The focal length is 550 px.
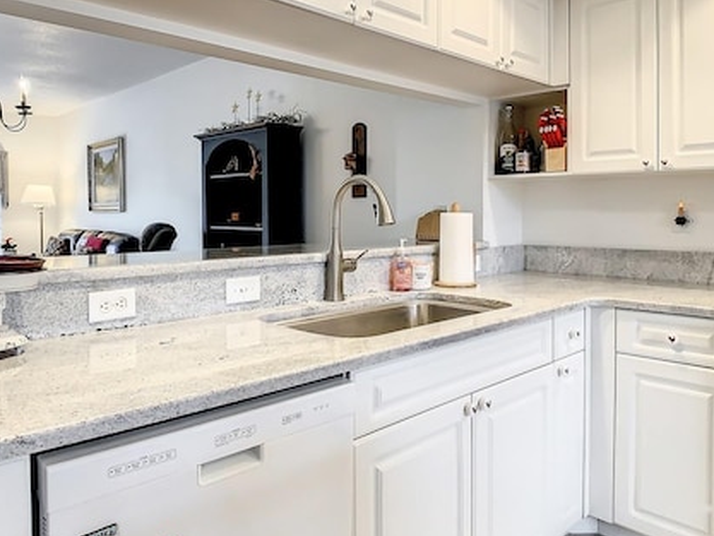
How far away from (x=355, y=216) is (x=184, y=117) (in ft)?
6.48

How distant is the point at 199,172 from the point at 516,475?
334cm

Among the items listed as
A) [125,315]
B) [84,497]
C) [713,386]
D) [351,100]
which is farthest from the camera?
[351,100]

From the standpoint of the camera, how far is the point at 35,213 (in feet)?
12.9

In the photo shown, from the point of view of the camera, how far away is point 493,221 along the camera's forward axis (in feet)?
9.01

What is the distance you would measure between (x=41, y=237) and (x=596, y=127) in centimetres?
377

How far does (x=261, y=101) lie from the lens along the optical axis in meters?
3.78

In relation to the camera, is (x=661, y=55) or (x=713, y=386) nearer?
(x=713, y=386)

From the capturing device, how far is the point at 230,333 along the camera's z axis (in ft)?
4.83

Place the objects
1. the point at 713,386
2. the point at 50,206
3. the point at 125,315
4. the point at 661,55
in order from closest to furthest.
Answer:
1. the point at 125,315
2. the point at 713,386
3. the point at 661,55
4. the point at 50,206

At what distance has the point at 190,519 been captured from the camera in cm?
98

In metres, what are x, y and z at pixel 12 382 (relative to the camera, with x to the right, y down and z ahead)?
(-0.63, 0.21, 1.01)

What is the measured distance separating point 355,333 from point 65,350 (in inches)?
37.2

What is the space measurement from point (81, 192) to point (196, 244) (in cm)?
128

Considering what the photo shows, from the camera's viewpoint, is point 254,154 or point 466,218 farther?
point 254,154

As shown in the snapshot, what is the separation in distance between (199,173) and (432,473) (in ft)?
11.1

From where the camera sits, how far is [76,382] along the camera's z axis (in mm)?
1022

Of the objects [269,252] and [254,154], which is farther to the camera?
[254,154]

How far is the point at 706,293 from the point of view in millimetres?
2166

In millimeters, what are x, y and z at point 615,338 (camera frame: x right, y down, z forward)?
(960, 257, 2082)

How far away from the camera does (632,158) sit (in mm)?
2310

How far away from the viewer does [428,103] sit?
285 cm

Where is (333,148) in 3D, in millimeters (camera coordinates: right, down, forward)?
(-150, -748, 3393)
